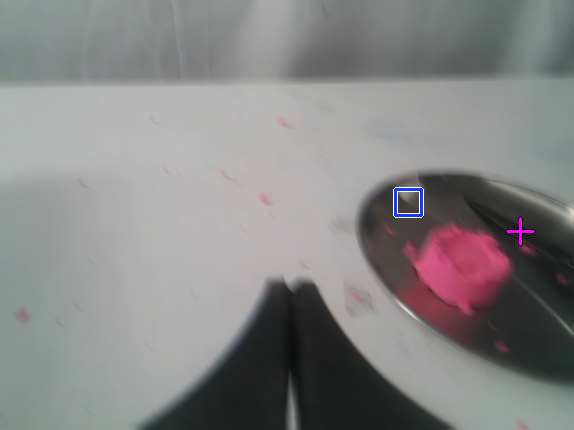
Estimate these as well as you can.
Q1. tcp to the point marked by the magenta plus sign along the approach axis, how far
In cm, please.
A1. Around 29.7 cm forward.

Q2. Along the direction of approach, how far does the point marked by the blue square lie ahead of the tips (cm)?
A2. Looks like 32.8 cm.

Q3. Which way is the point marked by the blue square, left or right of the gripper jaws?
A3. Right!

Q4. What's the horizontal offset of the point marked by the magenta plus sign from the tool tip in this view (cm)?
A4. 22.9 cm to the right or so.

